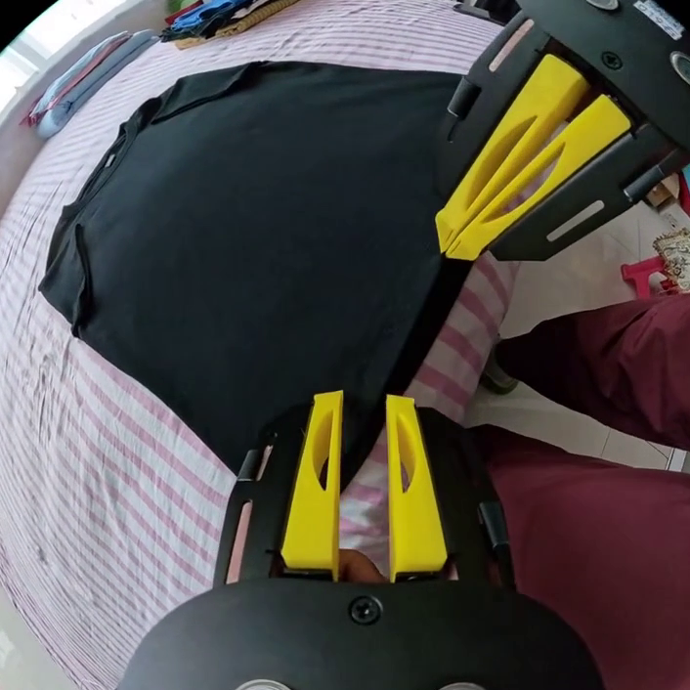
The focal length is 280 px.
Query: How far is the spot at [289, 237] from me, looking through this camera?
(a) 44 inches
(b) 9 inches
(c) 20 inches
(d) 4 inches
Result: b
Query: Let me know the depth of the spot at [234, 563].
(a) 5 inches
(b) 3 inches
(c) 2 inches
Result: c
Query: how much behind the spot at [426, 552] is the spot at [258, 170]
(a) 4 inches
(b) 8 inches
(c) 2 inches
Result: b
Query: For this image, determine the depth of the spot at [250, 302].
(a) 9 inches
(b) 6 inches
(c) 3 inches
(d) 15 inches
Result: a
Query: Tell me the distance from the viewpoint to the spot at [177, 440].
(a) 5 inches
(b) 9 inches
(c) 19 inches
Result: b
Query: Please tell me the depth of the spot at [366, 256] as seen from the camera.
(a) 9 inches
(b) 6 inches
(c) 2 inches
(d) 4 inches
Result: a
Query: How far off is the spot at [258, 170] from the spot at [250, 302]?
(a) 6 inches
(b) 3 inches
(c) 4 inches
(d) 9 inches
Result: a
